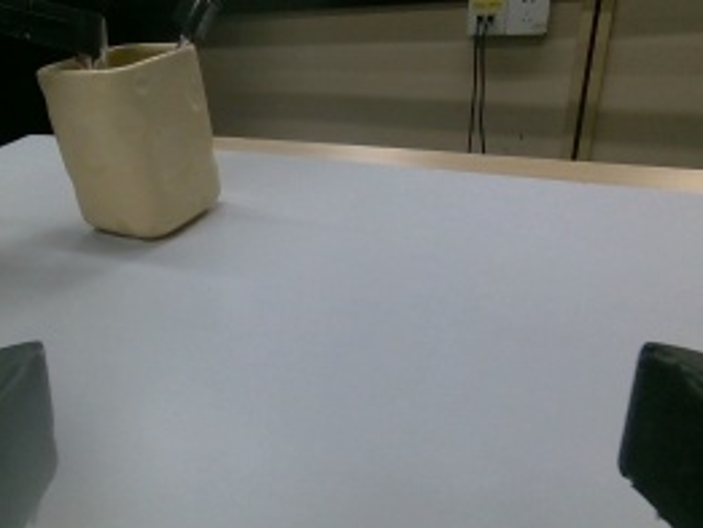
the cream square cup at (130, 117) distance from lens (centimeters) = 34
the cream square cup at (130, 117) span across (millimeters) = 95
